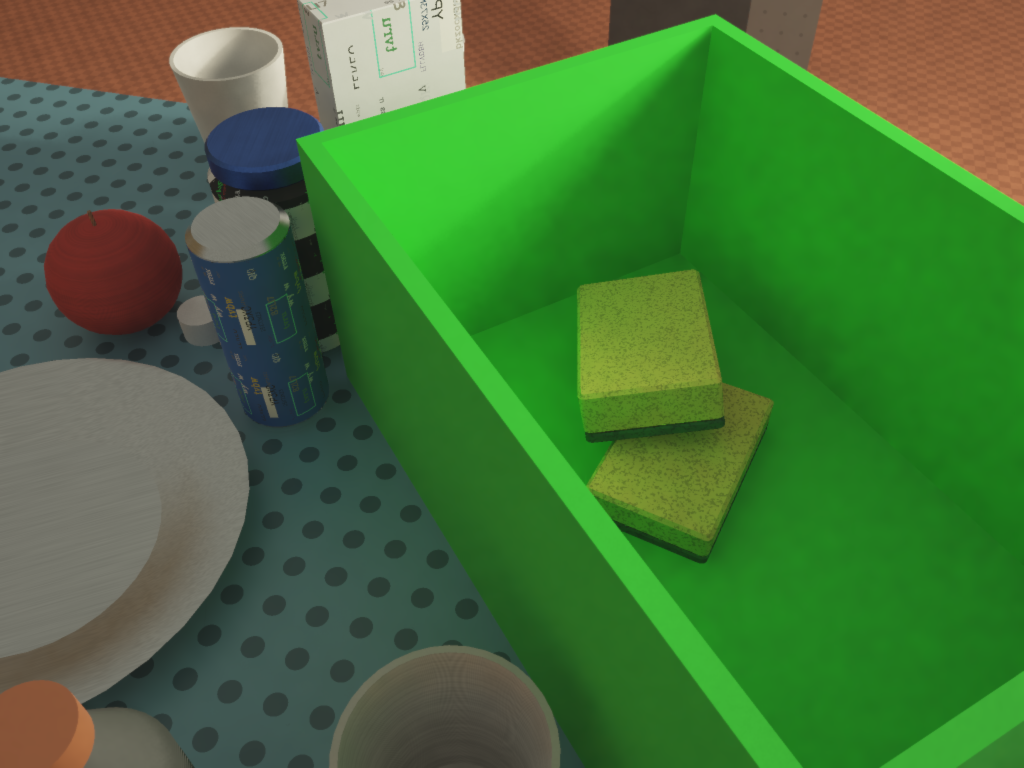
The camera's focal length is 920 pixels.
**Is the can located at column 260, row 308 in front of the cap located at column 197, row 322, as seen from the camera? Reply YES or NO.**
YES

**The sponge located at column 646, row 358 vs the point at column 26, row 25: is the first one nearer the camera? Reply YES or NO.**
YES

**how far is the cap located at column 197, row 322 from the point at column 886, row 87 in real life
In meters, please.**
Around 2.298 m

**Work out how far the point at column 702, row 521 is from the camera's viewpoint. In meters, please.**
Around 0.470 m

**the depth at the point at column 473, row 20 in meters?**
Around 2.731 m

**Distance of the point at column 193, row 440 from the lens in meters?**
Around 0.531 m

